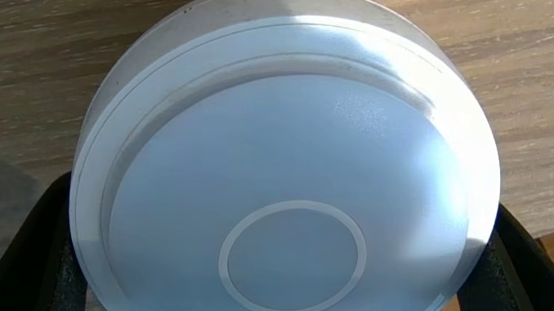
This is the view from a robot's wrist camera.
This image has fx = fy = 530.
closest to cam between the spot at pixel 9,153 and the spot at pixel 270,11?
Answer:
the spot at pixel 270,11
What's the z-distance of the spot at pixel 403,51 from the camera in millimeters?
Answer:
85 millimeters
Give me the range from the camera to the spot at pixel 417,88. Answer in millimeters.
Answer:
87 millimeters
